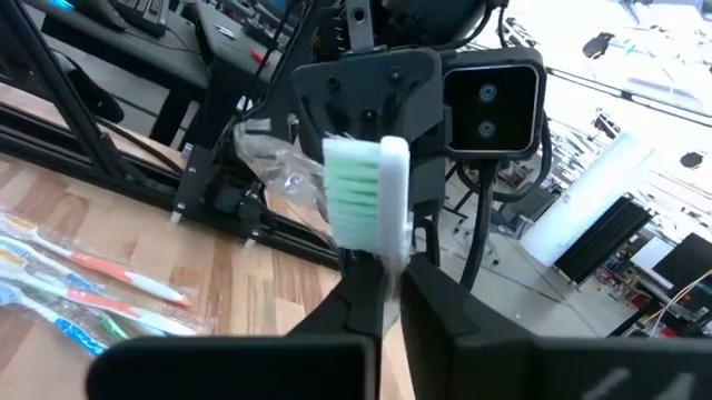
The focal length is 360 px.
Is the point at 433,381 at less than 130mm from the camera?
Yes
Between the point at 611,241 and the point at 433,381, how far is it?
6257mm
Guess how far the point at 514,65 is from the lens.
168mm
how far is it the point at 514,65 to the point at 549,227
5850mm
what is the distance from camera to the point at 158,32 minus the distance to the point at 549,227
-4452mm
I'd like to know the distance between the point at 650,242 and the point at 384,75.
6067mm
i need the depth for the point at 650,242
4763mm
